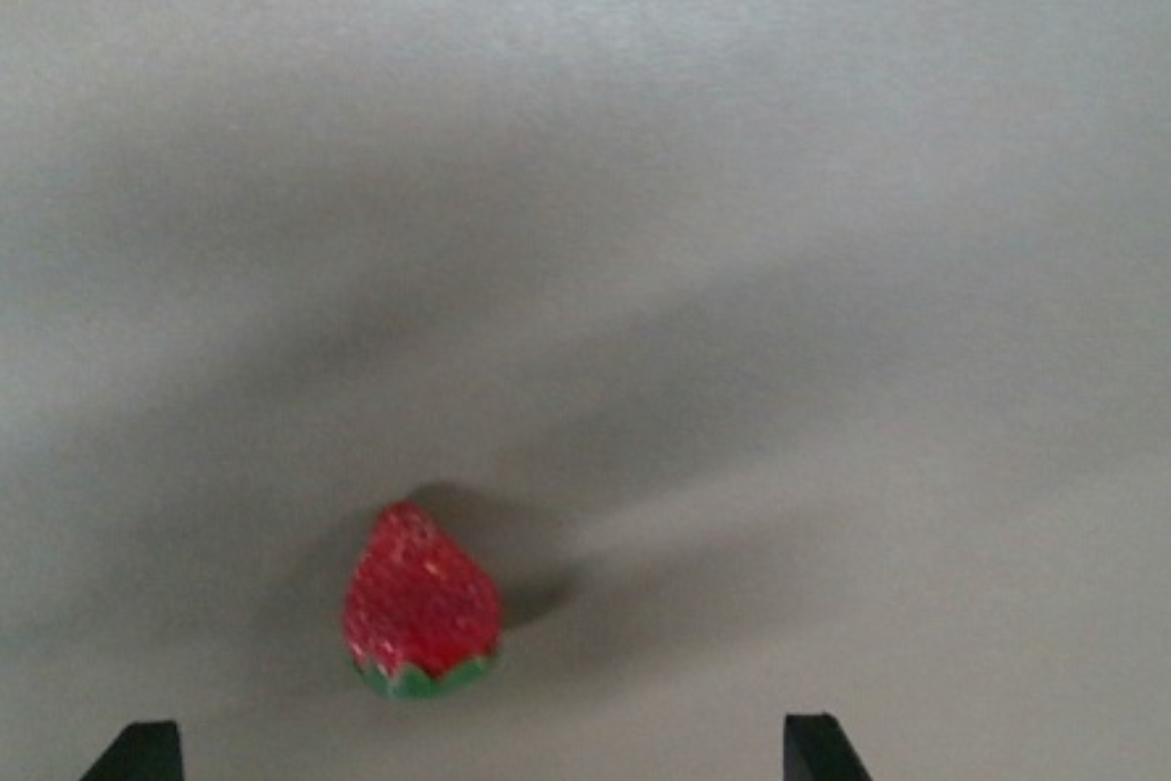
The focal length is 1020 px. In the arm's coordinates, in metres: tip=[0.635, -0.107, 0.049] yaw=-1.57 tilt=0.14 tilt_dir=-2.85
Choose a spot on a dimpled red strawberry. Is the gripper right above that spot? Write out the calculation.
Dimpled red strawberry: at (420, 621)
Spot straight below the gripper: (487, 626)
Error right in the picture ≈ -0.013 m
Error up in the picture ≈ 0.003 m
Picture right, in the arm's axes = (cos(yaw), sin(yaw)) = (cos(-1.57), sin(-1.57)) = (0.001, -1.000)
Picture up, in the arm's axes = (-sin(yaw), cos(yaw)) = (1.000, 0.001)
Move = error right × picture right + error up × picture up = -0.013 × (0.001, -1.000) + 0.003 × (1.000, 0.001) = (0.003, 0.013) m
New position = tip + move = (0.635, -0.107) + (0.003, 0.013) = (0.638, -0.094) m
Length of the move = √(0.003² + 0.013²) = 0.013 m
Lined up (within 0.02 m)? 0.013 < 0.02, so yes
